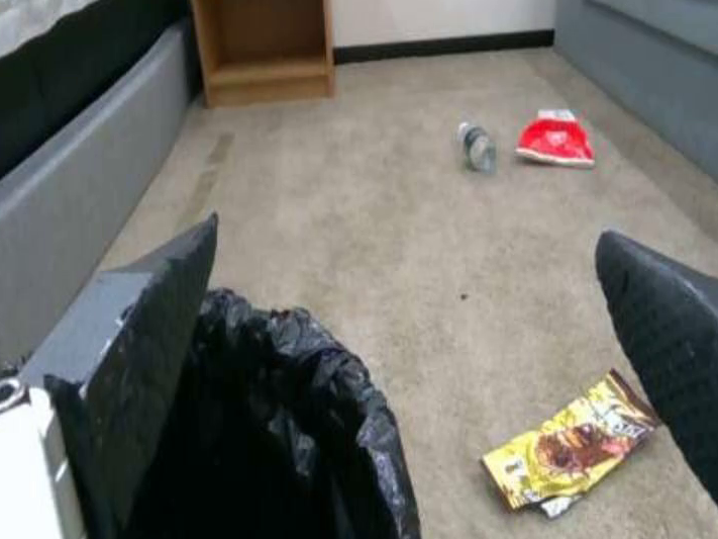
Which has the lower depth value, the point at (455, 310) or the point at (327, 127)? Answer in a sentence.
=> That would be the point at (455, 310).
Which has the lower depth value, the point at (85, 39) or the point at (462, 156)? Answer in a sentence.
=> That would be the point at (85, 39).
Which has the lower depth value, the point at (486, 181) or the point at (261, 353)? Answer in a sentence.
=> That would be the point at (261, 353).
